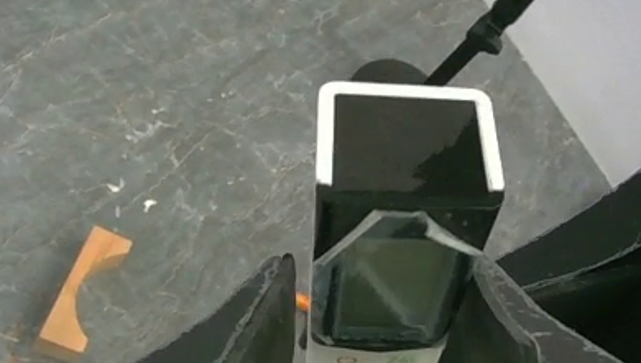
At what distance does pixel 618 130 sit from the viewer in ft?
2.642

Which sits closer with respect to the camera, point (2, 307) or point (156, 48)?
point (2, 307)

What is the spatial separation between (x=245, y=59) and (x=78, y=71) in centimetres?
13.8

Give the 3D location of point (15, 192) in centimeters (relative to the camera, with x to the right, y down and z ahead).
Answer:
(-18.7, 0.7, 45.6)

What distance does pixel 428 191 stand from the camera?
0.357ft

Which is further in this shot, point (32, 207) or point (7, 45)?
point (7, 45)

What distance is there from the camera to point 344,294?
0.129 meters

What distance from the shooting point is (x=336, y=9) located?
27.00 inches

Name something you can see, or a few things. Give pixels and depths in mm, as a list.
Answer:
- remote (406,206): 109 mm

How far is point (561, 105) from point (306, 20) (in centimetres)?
33.7

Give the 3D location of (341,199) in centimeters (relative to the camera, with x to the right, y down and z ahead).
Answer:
(0.3, 0.3, 11.0)

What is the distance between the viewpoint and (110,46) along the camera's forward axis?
1.769 ft

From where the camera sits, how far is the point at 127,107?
0.523m

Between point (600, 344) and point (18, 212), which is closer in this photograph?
point (600, 344)

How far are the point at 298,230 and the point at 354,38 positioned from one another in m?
0.224

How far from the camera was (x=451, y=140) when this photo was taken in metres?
0.114

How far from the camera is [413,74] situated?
2.188 feet

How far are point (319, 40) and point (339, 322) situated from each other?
1.772ft
